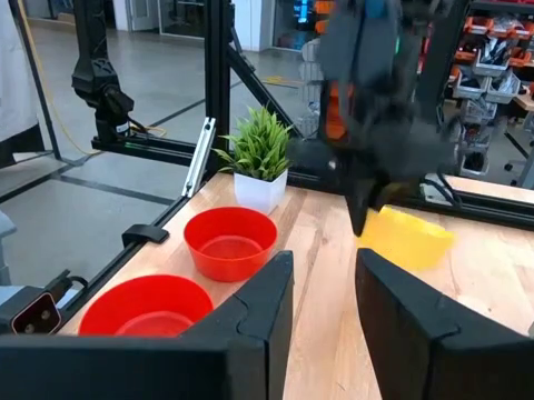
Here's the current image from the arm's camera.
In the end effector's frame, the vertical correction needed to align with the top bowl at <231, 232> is 169 mm down.
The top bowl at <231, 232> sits 421 mm from the gripper's fingertips.
